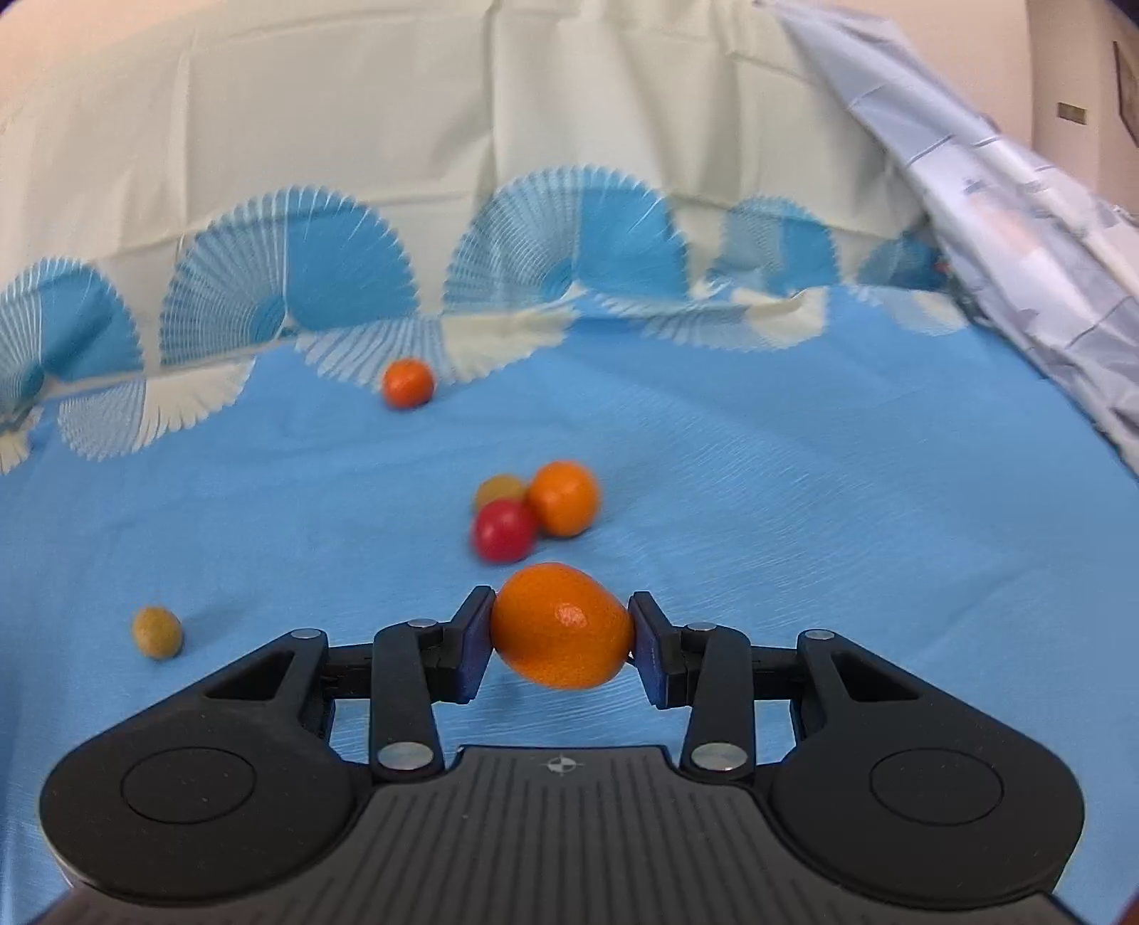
Cutting a taut straight cable from the camera to each object, which object, the large orange located at (x=559, y=627) or the red cherry tomato located at (x=504, y=531), gets the shorter cable?
=> the large orange
If a background remover erased everything farther away than the nearer of the large orange located at (x=559, y=627) and the red cherry tomato located at (x=504, y=531), would the large orange located at (x=559, y=627) survive?
=> yes
